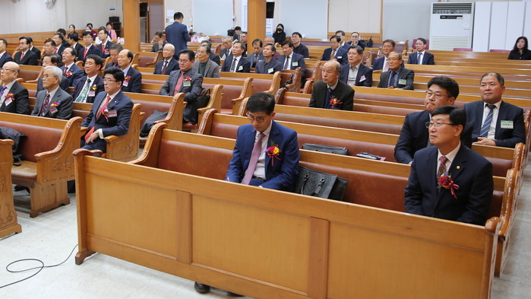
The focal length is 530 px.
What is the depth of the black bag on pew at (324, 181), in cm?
350.4
